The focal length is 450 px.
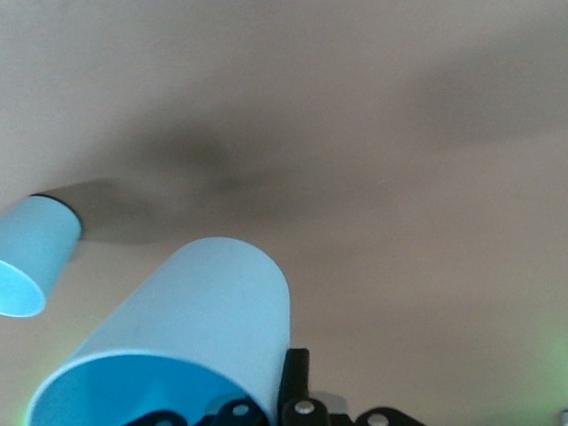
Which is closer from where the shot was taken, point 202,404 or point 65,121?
point 202,404

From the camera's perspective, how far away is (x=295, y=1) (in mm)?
264

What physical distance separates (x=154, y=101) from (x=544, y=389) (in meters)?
0.511

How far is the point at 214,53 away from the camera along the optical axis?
11.61 inches

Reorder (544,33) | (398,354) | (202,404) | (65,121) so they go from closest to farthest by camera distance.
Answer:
1. (202,404)
2. (544,33)
3. (65,121)
4. (398,354)

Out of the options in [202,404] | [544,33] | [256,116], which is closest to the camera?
[202,404]

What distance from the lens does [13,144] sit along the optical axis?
0.371 metres

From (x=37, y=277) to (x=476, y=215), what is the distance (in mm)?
346

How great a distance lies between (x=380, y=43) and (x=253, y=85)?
0.294ft

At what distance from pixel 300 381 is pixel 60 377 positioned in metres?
0.073

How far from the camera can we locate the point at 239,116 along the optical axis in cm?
32.3

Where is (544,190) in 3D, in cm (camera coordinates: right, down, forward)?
(19.5, -1.7, 31.9)

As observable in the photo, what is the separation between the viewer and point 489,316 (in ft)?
1.380

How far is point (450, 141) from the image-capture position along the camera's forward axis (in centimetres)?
30.7

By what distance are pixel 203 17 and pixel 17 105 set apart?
0.169 metres

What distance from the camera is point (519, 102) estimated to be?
28.0 cm

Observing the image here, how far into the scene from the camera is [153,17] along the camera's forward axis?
286mm

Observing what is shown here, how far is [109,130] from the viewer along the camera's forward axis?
13.72 inches

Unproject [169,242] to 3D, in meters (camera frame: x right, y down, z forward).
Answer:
(-0.106, 0.028, 0.421)

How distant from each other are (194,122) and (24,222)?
164 millimetres

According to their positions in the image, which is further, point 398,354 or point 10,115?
point 398,354

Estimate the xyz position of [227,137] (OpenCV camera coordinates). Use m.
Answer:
(-0.042, -0.057, 0.336)

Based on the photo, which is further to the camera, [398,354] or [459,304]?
[398,354]
